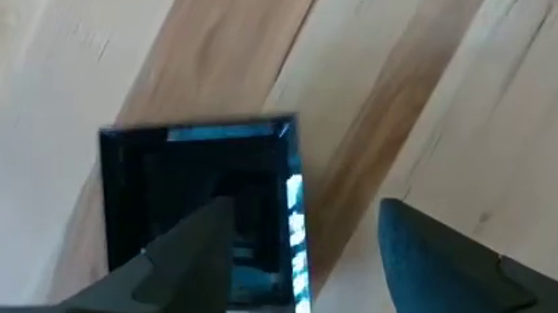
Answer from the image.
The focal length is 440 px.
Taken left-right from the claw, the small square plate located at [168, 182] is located 4.4 centimeters left.
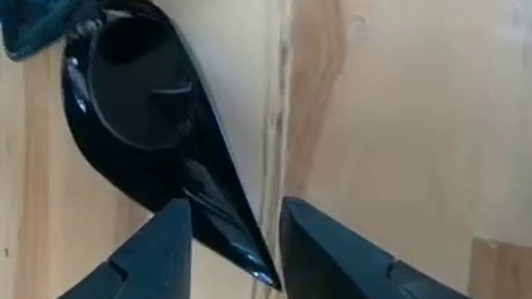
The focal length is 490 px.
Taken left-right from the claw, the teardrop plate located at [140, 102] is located 2.5 centimeters left.
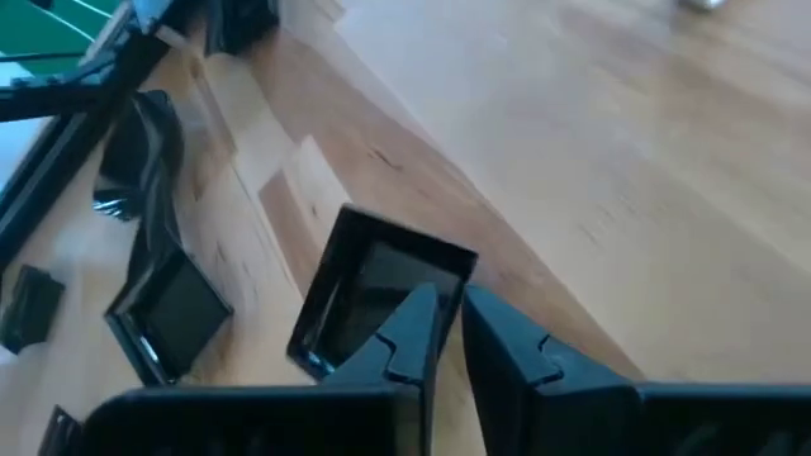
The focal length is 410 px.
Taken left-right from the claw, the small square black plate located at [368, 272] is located 2.7 centimeters left.
